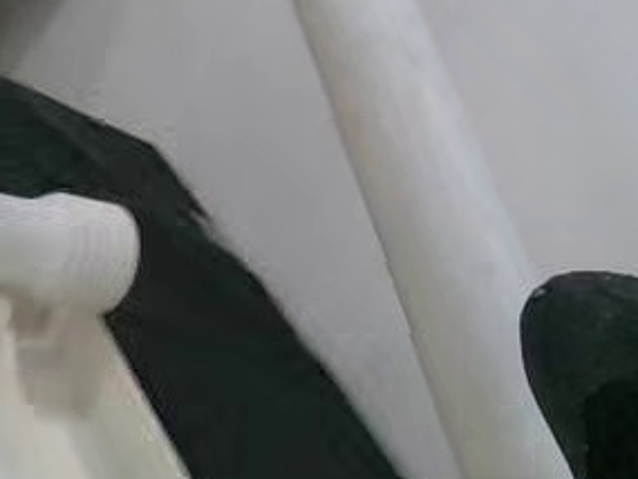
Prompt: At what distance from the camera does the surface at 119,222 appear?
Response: 0.425 meters

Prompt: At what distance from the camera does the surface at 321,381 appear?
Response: 0.629 meters

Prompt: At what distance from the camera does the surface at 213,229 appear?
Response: 0.754 meters

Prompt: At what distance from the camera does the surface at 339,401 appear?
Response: 0.619 meters

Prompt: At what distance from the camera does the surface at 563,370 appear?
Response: 0.098 meters

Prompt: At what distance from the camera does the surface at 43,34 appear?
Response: 0.908 meters

